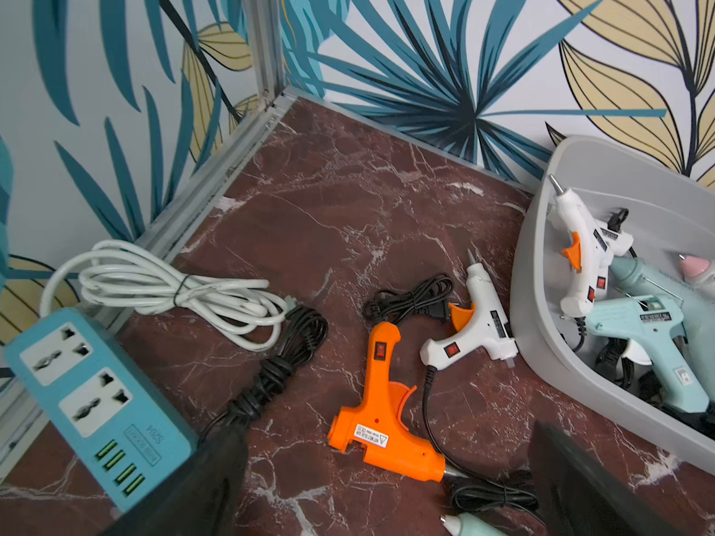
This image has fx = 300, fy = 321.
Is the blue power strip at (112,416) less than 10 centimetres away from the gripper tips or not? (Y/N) N.
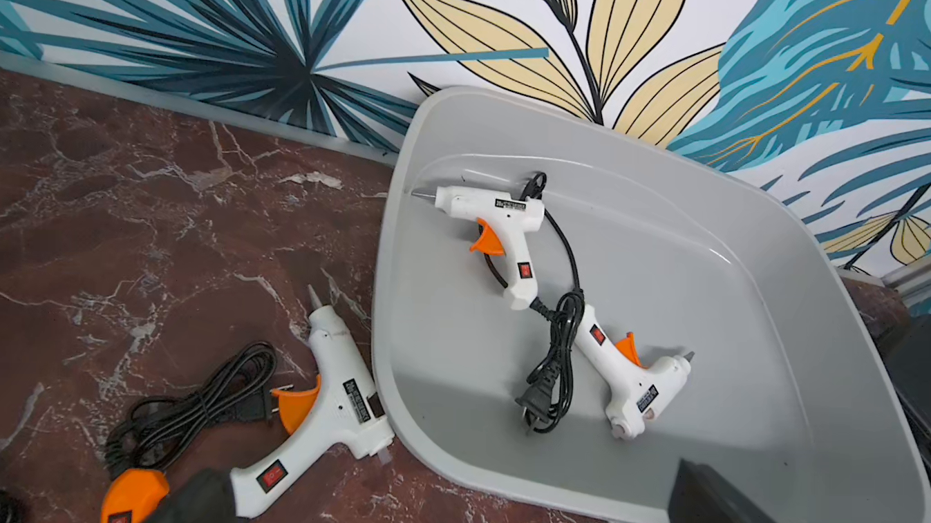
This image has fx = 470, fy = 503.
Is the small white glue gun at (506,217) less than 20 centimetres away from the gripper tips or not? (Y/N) N.
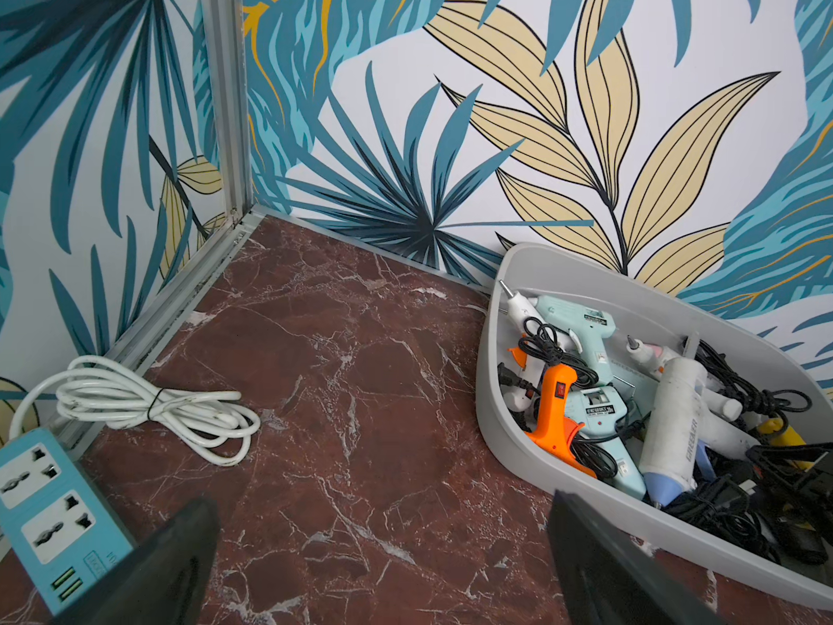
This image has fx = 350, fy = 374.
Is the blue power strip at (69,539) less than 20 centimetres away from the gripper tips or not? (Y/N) N.
